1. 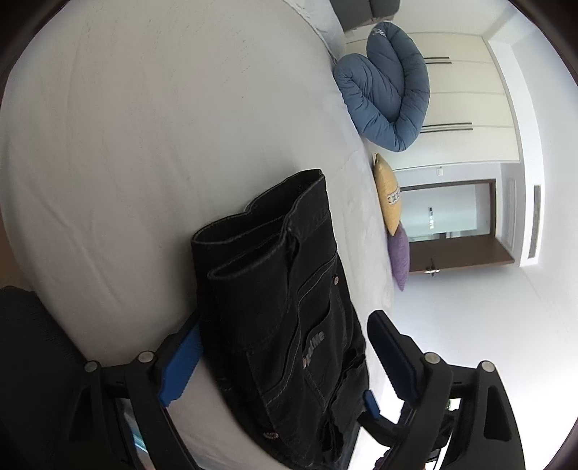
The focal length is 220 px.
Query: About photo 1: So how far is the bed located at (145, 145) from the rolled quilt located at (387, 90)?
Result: approx 0.98 meters
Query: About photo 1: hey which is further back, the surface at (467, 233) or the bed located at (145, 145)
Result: The surface at (467, 233) is farther.
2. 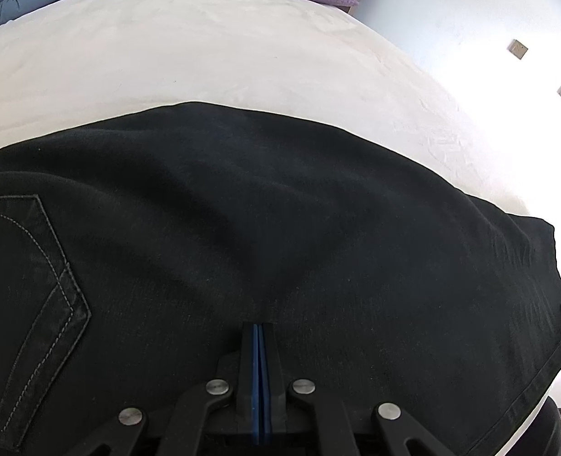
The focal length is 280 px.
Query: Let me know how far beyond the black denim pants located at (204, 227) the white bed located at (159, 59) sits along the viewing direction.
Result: Around 0.09 meters deeper.
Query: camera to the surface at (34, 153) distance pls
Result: Close to 0.12 meters.
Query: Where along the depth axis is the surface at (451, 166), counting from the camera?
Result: Estimated at 0.32 meters.
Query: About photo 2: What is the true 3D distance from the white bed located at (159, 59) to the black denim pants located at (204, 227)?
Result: Approximately 0.21 meters.
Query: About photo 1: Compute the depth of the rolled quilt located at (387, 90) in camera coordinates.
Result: 0.69 meters.
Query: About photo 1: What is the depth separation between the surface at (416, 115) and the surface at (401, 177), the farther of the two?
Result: Something like 1.89 meters.
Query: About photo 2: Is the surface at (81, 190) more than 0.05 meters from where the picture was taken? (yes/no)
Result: yes
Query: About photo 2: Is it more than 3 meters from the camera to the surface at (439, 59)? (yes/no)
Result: no
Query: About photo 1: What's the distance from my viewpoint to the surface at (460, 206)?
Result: Maybe 2.49 meters.
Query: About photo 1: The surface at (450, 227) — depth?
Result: Roughly 2.73 meters.
